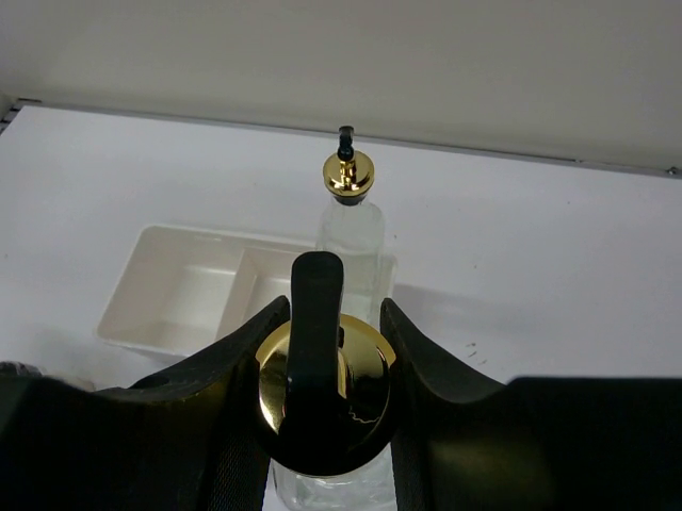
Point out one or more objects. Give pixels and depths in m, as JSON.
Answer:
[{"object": "tray", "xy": [139, 319], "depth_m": 0.477}]

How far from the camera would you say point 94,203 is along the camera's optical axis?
61.8cm

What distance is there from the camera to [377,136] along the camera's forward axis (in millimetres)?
660

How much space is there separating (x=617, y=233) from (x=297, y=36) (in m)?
0.484

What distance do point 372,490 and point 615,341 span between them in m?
0.316

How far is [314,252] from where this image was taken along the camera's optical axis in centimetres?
10.7

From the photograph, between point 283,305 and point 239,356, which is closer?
point 239,356

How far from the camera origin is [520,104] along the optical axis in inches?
21.80

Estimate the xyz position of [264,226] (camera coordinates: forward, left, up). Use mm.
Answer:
(577, 118, 36)

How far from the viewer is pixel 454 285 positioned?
517 millimetres

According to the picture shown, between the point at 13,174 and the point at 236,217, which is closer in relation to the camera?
the point at 236,217

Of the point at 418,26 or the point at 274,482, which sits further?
the point at 418,26

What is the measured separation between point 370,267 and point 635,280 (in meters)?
0.352

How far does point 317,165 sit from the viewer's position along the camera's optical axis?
623mm

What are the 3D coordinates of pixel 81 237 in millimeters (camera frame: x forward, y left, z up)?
(590, 383, 21)

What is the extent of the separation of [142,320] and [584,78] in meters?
0.601

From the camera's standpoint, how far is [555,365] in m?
0.462

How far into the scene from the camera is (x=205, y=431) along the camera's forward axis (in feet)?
0.207
